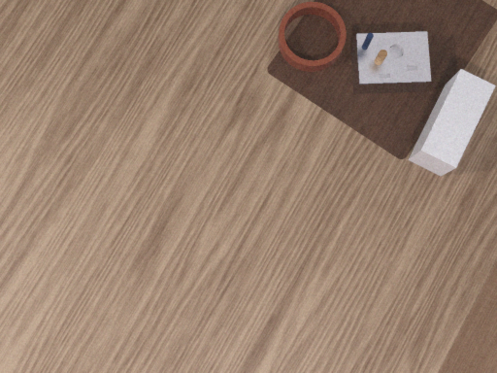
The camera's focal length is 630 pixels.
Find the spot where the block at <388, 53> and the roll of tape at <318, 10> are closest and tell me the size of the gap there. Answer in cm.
1.0

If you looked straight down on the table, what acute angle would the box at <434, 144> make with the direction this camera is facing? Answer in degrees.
28

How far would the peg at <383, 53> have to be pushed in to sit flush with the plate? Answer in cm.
2.8

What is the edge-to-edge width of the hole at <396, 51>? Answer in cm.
1.9

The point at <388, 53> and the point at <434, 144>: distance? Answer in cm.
13.6

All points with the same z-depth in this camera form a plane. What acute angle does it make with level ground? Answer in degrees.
8

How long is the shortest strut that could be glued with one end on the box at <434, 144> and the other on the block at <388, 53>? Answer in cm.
2.4

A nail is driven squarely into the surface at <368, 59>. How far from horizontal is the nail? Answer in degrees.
90

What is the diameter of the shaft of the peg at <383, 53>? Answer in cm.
1.1

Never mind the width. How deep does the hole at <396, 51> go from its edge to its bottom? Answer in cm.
0.9

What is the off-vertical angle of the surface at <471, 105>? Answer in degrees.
90

